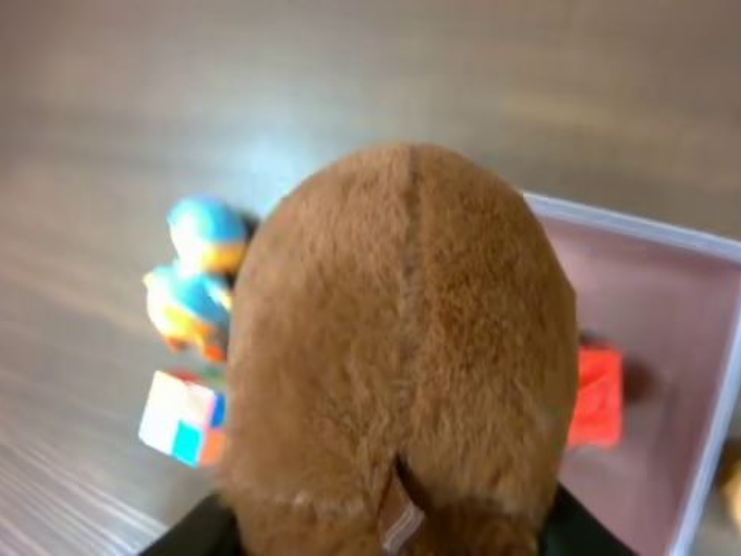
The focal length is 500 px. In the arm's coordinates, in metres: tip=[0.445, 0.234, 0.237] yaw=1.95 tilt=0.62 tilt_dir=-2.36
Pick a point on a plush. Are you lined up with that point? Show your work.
Plush: at (400, 340)
Spot straight below the gripper: (394, 460)
Gap right in the image ≈ 0.007 m
Gap up in the image ≈ 0.022 m
Image right, in the arm's axes = (cos(yaw), sin(yaw)) = (cos(1.95), sin(1.95)) = (-0.370, 0.929)
Image up, in the arm's axes = (-sin(yaw), cos(yaw)) = (-0.929, -0.370)
Move = gap right · image right + gap up · image up = 0.007 · (-0.370, 0.929) + 0.022 · (-0.929, -0.370) = (-0.023, -0.002) m
New position = tip + move = (0.445, 0.234) + (-0.023, -0.002) = (0.422, 0.232) m
Distance to move = √((-0.023)² + (-0.002)²) = 0.023 m
Lined up (within 0.02 m)? 0.023 ≥ 0.02, so no
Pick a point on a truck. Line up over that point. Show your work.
Truck: at (596, 393)
Spot straight below the gripper: (394, 460)
Gap right in the image ≈ 0.053 m
Gap up in the image ≈ -0.001 m
Image right, in the arm's axes = (cos(yaw), sin(yaw)) = (cos(1.95), sin(1.95)) = (-0.370, 0.929)
Image up, in the arm's axes = (-sin(yaw), cos(yaw)) = (-0.929, -0.370)
Move = gap right · image right + gap up · image up = 0.053 · (-0.370, 0.929) + (-0.001) · (-0.929, -0.370) = (-0.019, 0.050) m
New position = tip + move = (0.445, 0.234) + (-0.019, 0.050) = (0.426, 0.284) m
Distance to move = √((-0.019)² + 0.050²) = 0.053 m
Already lined up (within 0.02 m)? 0.053 ≥ 0.02, so no
